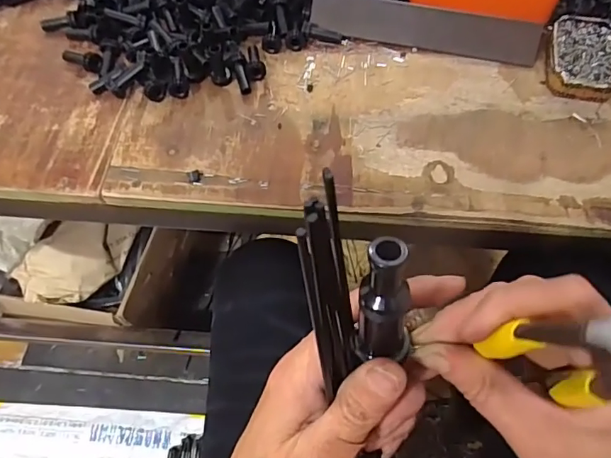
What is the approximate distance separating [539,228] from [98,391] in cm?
97.5

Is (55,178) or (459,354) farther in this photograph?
(55,178)

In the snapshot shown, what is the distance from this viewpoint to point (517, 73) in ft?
1.487

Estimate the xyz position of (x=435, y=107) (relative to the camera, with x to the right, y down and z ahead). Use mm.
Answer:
(118, -110, 442)

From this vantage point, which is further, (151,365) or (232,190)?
(151,365)

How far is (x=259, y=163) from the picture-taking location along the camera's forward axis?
423mm

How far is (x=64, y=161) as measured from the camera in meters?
0.431

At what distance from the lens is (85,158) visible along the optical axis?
432 mm

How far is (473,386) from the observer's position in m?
0.199

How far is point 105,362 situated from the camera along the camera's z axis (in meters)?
1.069

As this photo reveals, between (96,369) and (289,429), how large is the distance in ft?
3.241

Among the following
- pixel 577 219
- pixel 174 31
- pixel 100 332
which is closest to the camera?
pixel 577 219

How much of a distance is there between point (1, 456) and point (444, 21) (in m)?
1.098

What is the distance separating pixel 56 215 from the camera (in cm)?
44.4

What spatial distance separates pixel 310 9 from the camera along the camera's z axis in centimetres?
47.9

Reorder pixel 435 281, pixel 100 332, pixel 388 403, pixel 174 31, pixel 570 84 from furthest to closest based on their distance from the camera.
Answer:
pixel 100 332
pixel 174 31
pixel 570 84
pixel 435 281
pixel 388 403

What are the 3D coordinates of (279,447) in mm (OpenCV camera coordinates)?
(-11, 91, 209)

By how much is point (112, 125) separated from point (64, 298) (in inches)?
22.35

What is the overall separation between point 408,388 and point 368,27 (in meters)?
0.369

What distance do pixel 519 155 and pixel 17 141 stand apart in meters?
0.430

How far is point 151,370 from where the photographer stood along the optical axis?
3.563ft

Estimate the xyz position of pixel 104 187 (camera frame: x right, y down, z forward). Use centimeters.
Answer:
(-16.3, -3.4, 41.7)

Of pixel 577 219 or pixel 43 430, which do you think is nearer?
pixel 577 219
